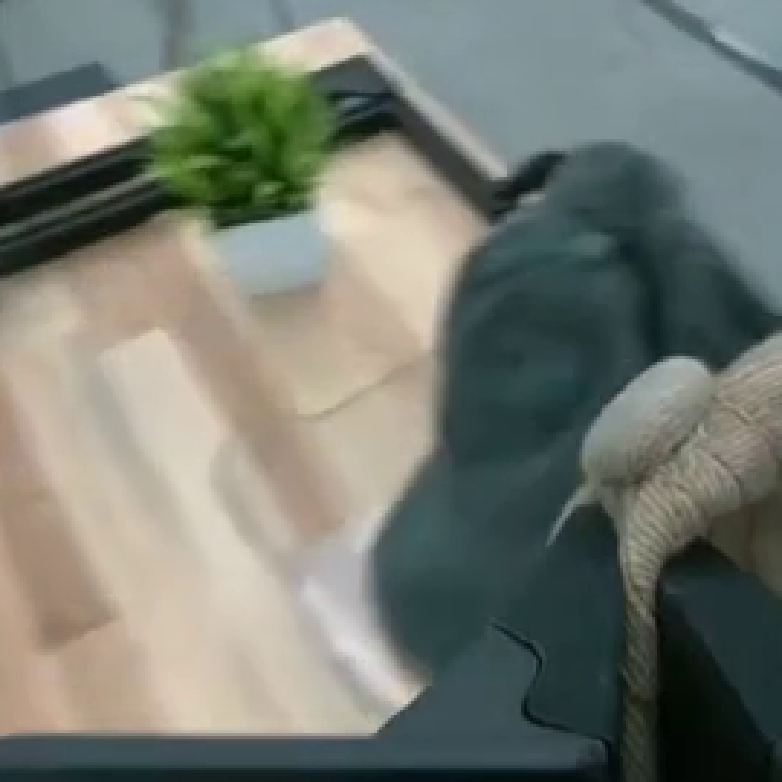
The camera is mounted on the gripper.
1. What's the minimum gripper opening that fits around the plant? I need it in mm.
Around 92 millimeters.
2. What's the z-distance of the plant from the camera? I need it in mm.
Around 525 millimeters.
